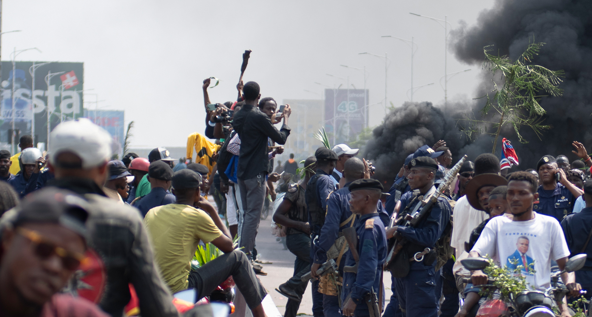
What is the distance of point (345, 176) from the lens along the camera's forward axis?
41.6 ft

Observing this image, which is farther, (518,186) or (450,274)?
(450,274)

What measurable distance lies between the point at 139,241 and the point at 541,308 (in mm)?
3728

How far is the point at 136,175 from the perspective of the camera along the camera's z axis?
601 inches

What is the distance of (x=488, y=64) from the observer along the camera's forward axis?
29.6 metres

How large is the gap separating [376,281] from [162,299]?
531 centimetres

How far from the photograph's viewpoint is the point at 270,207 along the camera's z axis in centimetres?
4151

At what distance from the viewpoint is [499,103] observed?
1953cm

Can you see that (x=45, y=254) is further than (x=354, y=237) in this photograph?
No

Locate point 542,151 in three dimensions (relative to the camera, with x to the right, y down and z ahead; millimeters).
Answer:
(6287, -187, 31206)

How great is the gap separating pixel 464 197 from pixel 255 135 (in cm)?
361

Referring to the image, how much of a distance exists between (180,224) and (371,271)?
6.64ft

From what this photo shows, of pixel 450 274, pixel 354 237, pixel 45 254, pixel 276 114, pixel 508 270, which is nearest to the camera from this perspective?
pixel 45 254

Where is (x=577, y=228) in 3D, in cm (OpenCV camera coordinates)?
(237, 58, 1025)

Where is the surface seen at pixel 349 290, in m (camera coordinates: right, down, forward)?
(0.44, 1.09, 10.19)

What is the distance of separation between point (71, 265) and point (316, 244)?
8527mm

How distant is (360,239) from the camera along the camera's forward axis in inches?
392

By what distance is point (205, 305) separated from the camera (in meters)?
4.33

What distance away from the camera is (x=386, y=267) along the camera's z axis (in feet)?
34.1

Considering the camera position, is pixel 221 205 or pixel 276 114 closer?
pixel 276 114

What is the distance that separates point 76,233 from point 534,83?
677 inches

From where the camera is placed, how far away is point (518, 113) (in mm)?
20494

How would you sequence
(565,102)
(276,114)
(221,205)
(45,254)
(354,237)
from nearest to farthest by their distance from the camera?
(45,254), (354,237), (276,114), (221,205), (565,102)
